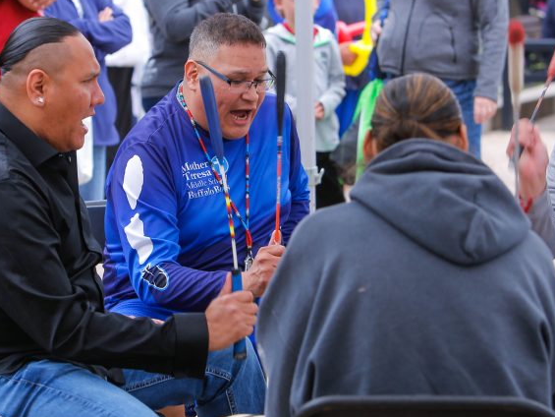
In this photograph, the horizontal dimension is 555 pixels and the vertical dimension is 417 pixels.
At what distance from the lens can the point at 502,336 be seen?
2285 millimetres

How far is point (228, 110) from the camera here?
3.58m

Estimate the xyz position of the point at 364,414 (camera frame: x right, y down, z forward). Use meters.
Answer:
(0.15, 0.35, 2.22)

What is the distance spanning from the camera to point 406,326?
2274mm

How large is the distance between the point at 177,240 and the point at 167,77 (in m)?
2.80

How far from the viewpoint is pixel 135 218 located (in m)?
3.47

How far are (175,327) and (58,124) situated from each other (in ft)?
1.84

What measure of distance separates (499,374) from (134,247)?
4.67 feet

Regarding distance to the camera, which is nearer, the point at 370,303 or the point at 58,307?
the point at 370,303

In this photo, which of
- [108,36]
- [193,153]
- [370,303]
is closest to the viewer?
[370,303]

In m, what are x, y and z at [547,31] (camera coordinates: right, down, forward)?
(2.59, -1.69, 12.59)

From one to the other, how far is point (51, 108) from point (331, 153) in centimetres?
391

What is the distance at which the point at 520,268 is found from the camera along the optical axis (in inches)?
90.9

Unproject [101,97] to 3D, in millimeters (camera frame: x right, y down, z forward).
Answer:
(-441, -277, 3295)

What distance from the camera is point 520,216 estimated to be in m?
2.36

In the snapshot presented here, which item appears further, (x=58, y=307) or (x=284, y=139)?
(x=284, y=139)

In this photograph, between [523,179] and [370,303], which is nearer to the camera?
[370,303]

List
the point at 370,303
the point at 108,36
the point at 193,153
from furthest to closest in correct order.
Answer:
the point at 108,36, the point at 193,153, the point at 370,303

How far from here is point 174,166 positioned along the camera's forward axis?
11.6 ft

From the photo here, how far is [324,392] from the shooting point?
2.38 meters

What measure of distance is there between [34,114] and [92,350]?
58 cm

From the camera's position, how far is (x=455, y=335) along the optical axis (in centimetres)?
227

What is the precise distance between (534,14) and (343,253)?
12.4m
